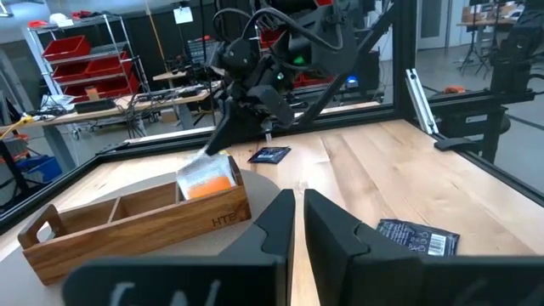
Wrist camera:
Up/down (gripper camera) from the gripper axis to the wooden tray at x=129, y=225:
down
